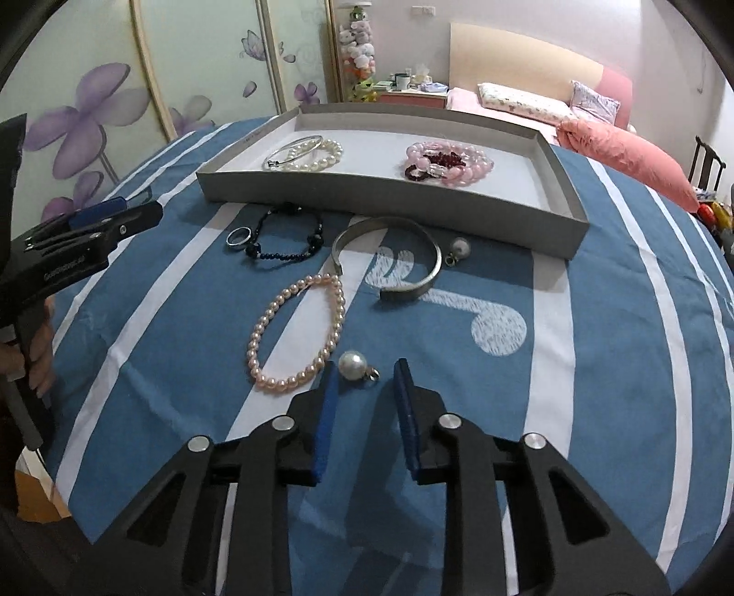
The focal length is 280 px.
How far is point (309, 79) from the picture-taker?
4.765 ft

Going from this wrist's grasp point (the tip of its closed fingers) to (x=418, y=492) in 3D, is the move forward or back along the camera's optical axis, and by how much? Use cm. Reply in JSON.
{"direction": "back", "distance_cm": 3.4}

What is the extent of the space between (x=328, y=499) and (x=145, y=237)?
0.29m

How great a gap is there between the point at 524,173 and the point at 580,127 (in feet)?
3.77

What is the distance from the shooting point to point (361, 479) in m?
0.10

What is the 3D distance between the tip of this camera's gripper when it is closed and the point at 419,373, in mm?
24

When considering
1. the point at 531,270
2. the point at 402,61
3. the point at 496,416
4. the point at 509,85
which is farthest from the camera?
the point at 402,61

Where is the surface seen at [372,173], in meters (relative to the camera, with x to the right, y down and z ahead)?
(0.005, -0.113, 0.241)

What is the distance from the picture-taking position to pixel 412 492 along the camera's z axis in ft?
0.31

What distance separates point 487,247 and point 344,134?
242 millimetres

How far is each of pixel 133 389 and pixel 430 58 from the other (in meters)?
2.35

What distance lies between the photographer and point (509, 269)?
0.16 m

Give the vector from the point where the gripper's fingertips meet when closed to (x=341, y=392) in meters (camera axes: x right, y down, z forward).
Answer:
(-0.013, 0.007, -0.003)

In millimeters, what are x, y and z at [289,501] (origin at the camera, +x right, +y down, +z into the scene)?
(-33, 87, 95)

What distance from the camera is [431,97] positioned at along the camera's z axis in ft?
4.86

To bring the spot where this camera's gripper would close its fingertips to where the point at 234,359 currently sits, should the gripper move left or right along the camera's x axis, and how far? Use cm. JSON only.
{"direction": "left", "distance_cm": 7.2}

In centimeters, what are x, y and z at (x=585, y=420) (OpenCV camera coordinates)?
(11.1, 6.2, 10.2)

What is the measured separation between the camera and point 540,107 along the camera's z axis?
1180 mm

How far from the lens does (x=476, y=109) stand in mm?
1269

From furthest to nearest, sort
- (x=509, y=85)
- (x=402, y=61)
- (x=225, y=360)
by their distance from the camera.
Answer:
(x=402, y=61), (x=509, y=85), (x=225, y=360)

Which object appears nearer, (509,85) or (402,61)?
(509,85)

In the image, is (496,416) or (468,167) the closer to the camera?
(496,416)

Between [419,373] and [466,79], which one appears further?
[466,79]

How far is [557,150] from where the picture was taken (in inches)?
11.68

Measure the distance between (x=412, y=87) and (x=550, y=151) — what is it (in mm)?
1876

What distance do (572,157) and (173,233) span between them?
0.50 meters

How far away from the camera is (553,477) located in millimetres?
51
